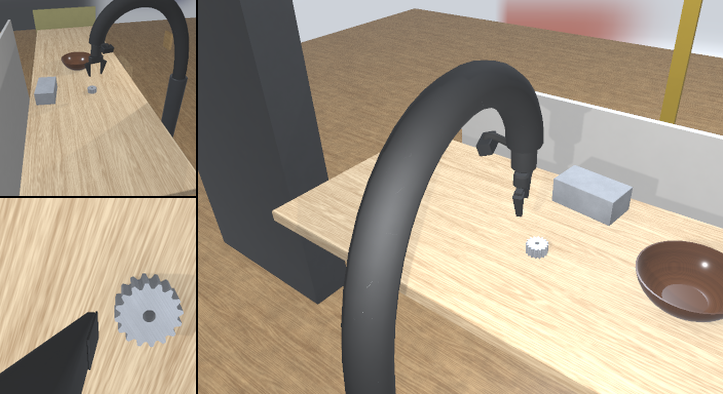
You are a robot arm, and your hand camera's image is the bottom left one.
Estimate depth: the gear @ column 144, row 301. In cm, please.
About 22.4 cm.

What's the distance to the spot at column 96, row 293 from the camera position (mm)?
About 248 mm.

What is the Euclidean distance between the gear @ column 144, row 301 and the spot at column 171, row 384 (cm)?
About 8.5 cm.

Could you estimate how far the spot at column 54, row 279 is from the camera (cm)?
About 24.5 cm.

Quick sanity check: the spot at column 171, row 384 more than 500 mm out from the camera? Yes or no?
No.

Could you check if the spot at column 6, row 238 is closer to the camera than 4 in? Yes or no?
No.

